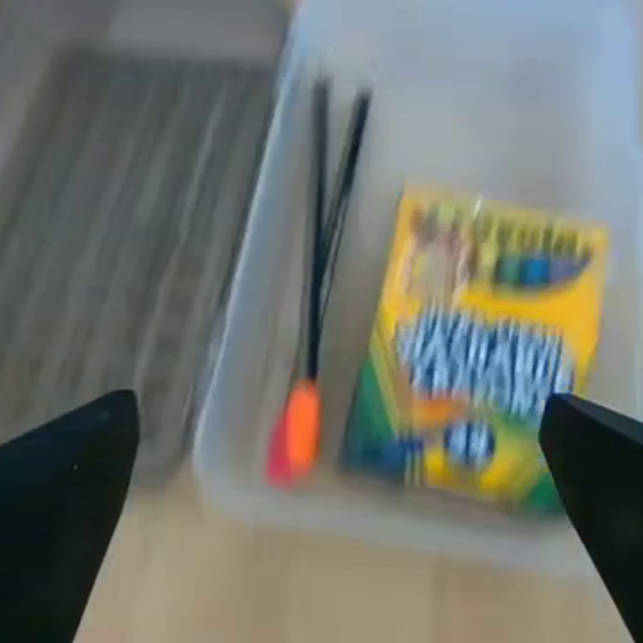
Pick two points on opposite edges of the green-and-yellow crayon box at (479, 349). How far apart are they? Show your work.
Actual span ≈ 6.4 cm
Opposite edges: (374, 325), (586, 374)
Span in the image = sqrt((586 - 374)^2 + (374 - 325)^2) = 218 px
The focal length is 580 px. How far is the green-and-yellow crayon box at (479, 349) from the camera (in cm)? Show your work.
Distance from the camera = focal length * actual span / span in the image = 580 * 6.4 / 218 = 17.0 cm
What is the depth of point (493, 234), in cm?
19.0
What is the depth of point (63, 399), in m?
0.209
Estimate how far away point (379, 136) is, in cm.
25.4
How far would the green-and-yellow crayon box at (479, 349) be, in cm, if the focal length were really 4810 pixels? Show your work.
Distance from the camera = focal length * actual span / span in the image = 4810 * 6.4 / 218 = 141.2 cm
